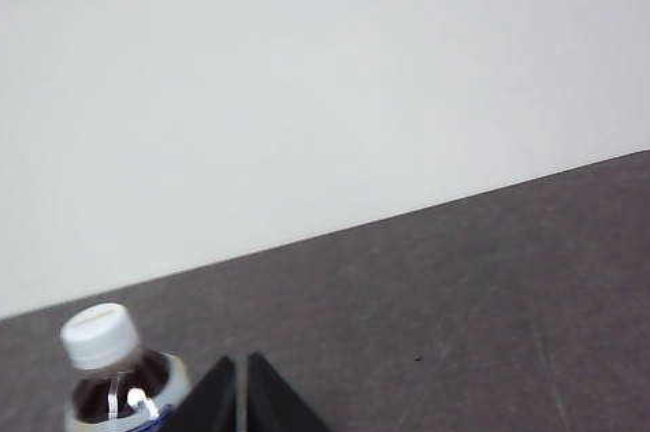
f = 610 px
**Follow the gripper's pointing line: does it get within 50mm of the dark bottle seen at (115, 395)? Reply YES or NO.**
NO

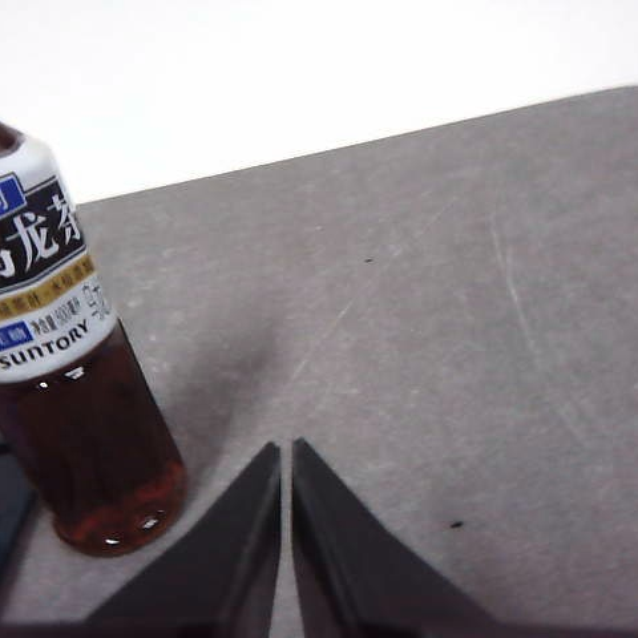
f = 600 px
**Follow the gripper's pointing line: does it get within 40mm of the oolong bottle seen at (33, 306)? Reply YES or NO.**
NO

